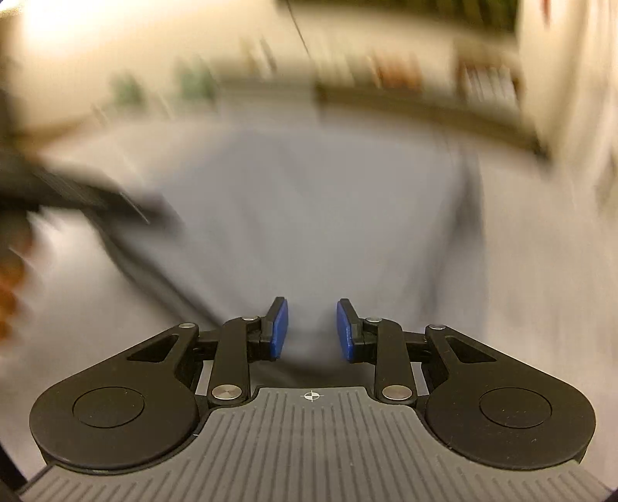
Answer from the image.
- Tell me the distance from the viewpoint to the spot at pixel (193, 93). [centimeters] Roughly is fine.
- 166 centimeters
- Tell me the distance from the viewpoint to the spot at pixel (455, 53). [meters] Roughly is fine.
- 1.26 meters
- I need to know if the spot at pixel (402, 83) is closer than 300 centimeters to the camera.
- yes
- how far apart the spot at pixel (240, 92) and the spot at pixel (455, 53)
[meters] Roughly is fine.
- 1.27 meters
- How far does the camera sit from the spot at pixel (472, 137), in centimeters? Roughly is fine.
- 121 centimeters
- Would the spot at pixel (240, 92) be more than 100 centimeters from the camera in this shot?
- yes
